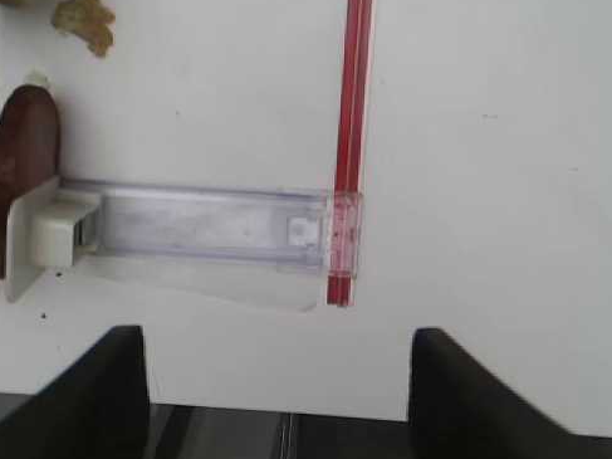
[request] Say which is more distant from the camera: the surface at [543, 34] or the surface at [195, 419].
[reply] surface at [195, 419]
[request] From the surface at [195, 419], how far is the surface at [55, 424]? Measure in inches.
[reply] 9.3
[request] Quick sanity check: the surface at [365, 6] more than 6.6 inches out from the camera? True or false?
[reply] true
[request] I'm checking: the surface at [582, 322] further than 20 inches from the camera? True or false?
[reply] false
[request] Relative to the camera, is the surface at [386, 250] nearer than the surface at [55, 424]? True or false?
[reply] false
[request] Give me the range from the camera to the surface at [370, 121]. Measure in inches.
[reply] 10.4
